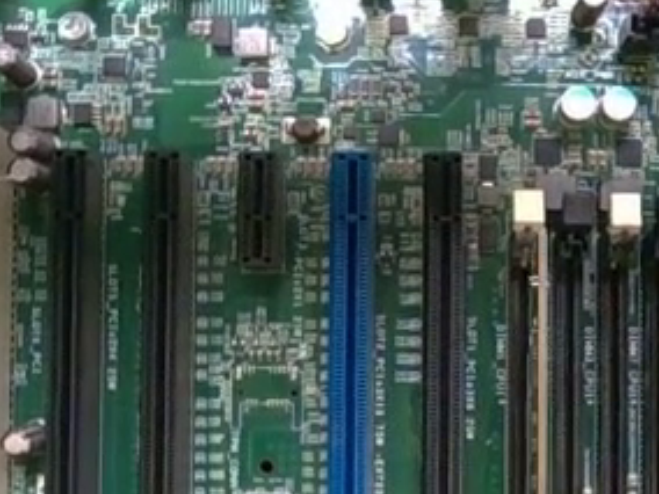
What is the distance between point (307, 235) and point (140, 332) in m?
0.043

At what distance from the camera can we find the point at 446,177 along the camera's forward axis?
0.676 ft

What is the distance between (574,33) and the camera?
0.213 metres

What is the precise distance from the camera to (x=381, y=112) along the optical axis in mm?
215

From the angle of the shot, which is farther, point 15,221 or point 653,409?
point 15,221

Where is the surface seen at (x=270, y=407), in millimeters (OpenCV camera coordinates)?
(-13, 37, 210)

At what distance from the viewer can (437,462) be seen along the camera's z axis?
0.200 meters

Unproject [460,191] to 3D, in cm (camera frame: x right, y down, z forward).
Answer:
(3.0, -1.2, 20.6)

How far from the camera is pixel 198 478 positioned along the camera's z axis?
209 mm

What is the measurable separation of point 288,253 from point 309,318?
0.62 inches

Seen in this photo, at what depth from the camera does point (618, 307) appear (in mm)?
201

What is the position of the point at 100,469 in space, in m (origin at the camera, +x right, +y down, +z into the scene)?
(-0.051, 0.050, 0.211)

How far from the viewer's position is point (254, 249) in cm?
20.8

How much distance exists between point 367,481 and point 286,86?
92mm

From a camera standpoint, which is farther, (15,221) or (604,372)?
(15,221)

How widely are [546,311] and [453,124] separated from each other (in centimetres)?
5.0

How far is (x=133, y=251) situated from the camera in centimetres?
21.8

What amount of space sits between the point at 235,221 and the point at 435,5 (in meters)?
0.068

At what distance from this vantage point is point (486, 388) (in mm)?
204

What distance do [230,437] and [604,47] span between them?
0.409ft
